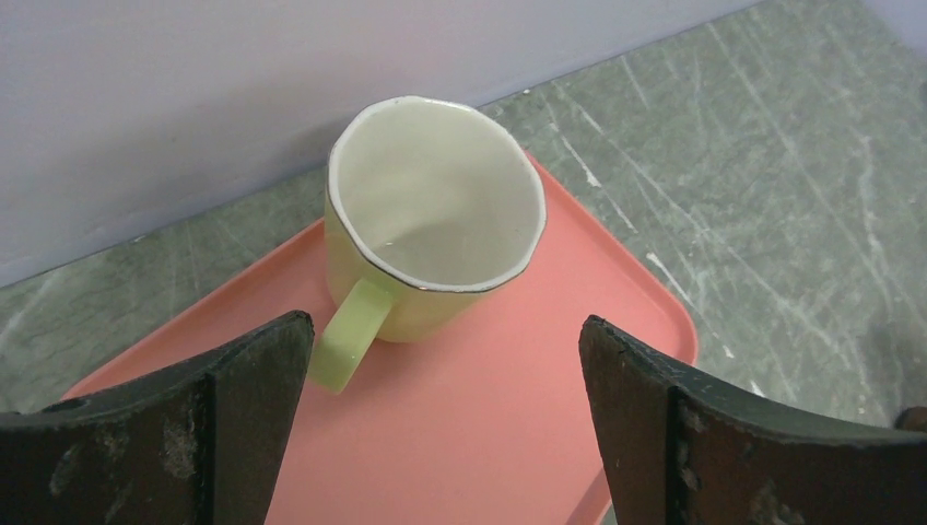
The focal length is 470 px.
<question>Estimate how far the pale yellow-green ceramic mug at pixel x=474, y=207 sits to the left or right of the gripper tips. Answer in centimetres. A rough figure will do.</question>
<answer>1 cm to the right</answer>
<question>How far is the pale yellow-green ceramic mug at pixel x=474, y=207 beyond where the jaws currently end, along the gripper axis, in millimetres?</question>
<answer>78 mm</answer>
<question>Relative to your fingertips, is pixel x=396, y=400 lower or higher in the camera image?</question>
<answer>lower</answer>
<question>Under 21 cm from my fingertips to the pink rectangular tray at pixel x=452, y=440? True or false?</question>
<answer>true</answer>
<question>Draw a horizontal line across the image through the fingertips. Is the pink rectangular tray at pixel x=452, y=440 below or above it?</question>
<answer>below</answer>
